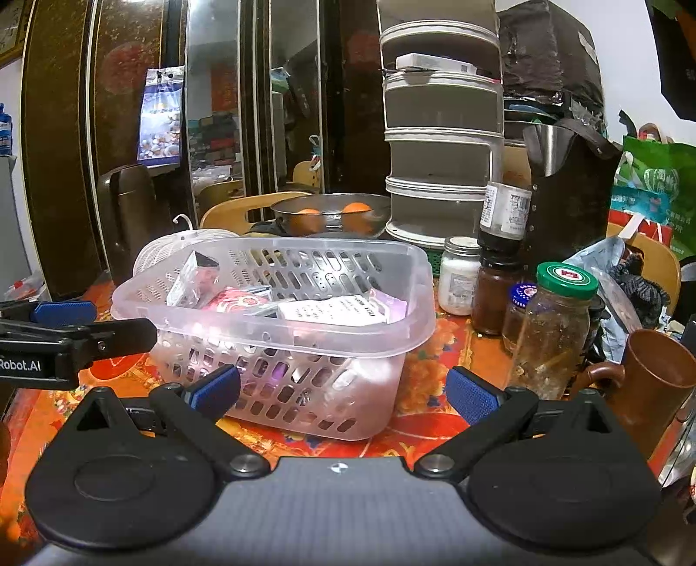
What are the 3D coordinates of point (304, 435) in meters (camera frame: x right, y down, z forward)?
(-0.038, 0.133, 0.275)

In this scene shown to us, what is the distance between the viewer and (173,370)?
27.9 cm

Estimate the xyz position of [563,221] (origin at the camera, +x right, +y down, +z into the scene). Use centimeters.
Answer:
(30.0, -9.6, 36.6)

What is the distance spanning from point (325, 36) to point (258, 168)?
2.054 ft

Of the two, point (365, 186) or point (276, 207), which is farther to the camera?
point (365, 186)

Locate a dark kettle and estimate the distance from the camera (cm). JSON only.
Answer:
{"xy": [566, 196], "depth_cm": 35.0}

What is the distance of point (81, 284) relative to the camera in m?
0.962

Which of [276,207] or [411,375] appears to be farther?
[276,207]

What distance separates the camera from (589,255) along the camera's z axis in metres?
0.372

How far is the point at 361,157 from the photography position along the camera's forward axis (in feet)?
4.217

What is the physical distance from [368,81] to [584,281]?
50.70 inches

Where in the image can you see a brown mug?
(653, 383)

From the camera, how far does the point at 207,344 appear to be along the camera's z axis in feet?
0.807

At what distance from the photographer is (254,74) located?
97.8 cm

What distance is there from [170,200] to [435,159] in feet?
3.064

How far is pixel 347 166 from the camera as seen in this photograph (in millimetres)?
1280

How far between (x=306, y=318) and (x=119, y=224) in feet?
1.850

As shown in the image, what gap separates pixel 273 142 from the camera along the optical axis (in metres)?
1.122

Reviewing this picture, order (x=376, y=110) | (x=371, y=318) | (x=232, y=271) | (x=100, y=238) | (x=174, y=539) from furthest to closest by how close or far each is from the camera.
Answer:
(x=376, y=110), (x=100, y=238), (x=232, y=271), (x=371, y=318), (x=174, y=539)
